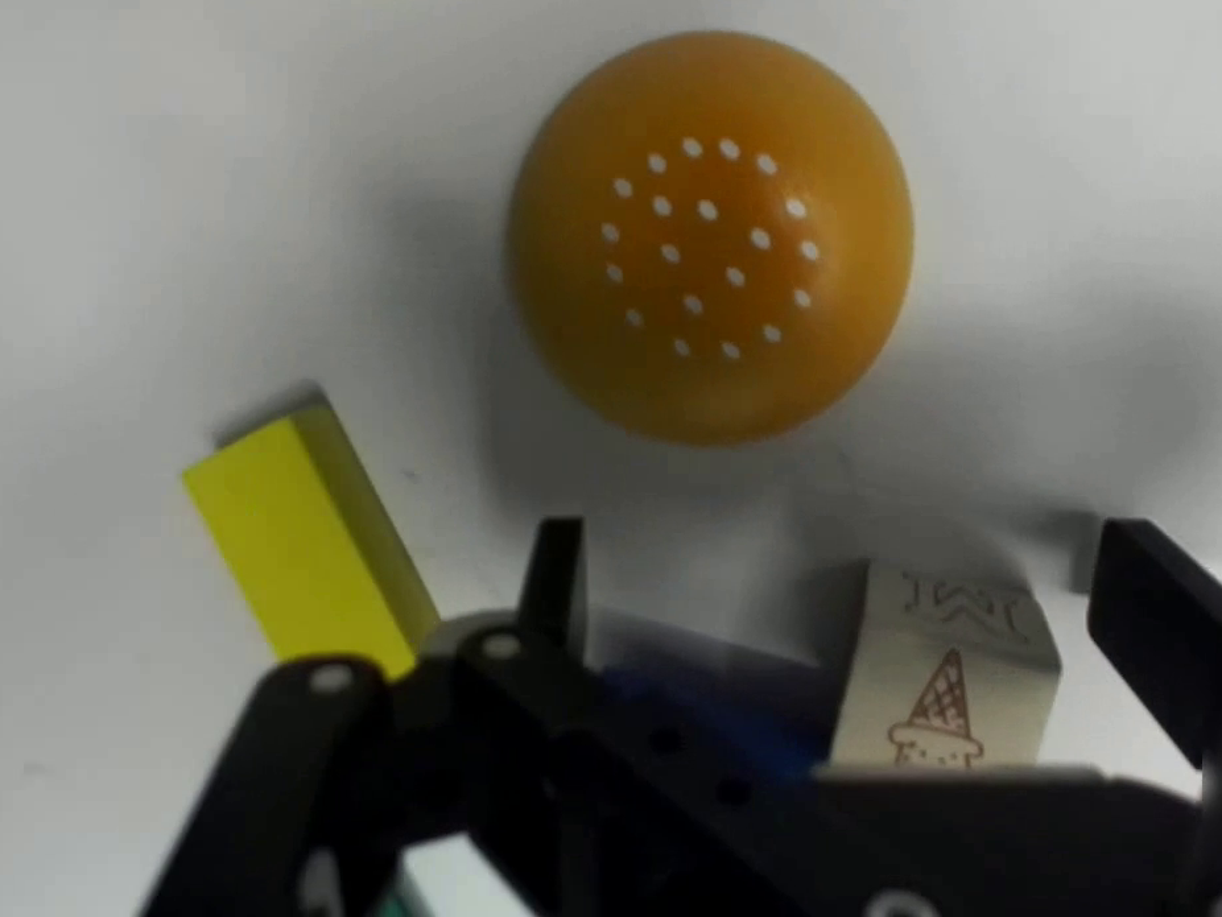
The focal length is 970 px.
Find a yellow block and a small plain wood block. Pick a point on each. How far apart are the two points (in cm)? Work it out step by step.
Yellow block: pixel (313, 549), depth ≈ 18.4 cm
Small plain wood block: pixel (938, 688), depth ≈ 14.3 cm
Gap in the image plane ≈ 10.8 cm
Depth gap = 18.4 - 14.3 = 4.1 cm
Distance = √(gap in the image plane² + depth gap²) = √(10.8² + 4.1²) = 11.6 cm
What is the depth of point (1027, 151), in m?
0.153
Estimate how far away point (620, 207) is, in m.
0.145
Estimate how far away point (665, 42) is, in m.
0.152
